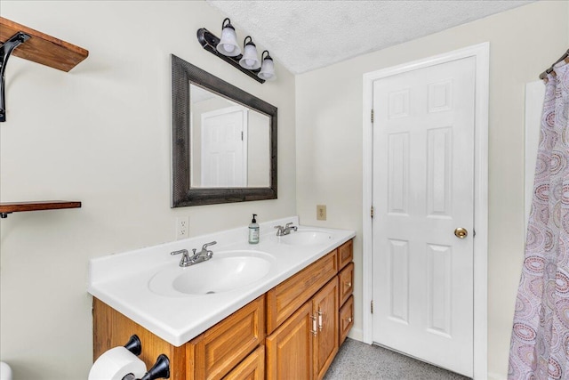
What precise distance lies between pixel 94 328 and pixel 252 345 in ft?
2.04

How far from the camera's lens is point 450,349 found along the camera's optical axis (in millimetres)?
1642

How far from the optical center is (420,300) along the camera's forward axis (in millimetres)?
1729

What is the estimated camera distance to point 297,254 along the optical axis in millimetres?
1316

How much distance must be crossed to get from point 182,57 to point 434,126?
1.61m

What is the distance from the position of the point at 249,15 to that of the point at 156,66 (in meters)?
0.71

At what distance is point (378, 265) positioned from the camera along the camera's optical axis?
1.89 meters

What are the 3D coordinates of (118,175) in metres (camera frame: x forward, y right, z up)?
(1.03, -0.70, 0.06)

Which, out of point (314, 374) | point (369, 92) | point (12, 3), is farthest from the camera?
point (369, 92)

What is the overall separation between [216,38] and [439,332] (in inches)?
92.8

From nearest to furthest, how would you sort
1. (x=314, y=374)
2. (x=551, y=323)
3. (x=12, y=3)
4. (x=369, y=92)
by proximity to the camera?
(x=12, y=3) < (x=551, y=323) < (x=314, y=374) < (x=369, y=92)

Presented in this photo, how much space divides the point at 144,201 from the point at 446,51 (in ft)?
6.68

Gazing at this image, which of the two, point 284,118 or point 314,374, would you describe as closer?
point 314,374

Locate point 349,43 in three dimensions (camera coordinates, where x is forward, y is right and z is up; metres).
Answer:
(1.78, 0.47, 1.06)

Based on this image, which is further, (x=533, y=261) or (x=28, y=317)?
(x=533, y=261)

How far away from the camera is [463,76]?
1575 mm

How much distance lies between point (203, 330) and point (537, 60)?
2127mm

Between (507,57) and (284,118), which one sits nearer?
(507,57)

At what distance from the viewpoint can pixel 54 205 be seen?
737 millimetres

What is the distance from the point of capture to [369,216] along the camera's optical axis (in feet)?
6.24

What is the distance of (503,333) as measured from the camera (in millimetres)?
1492

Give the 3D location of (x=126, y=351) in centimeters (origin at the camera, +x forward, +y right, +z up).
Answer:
(71, -46, -47)

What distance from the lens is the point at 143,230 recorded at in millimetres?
1116
